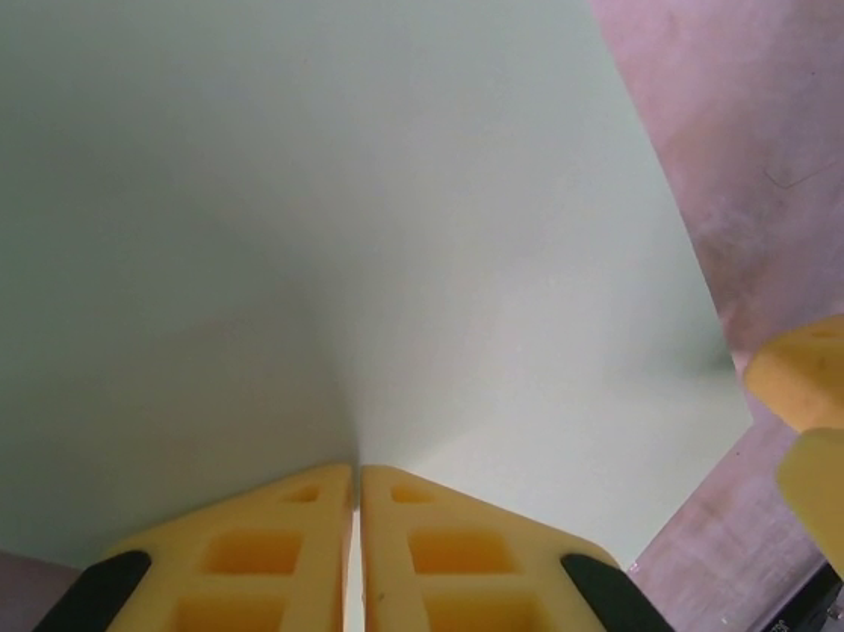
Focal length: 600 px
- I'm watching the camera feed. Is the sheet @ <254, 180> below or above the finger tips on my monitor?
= above
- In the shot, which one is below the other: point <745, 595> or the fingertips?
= point <745, 595>
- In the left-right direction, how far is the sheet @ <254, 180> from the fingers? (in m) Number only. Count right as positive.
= -0.011
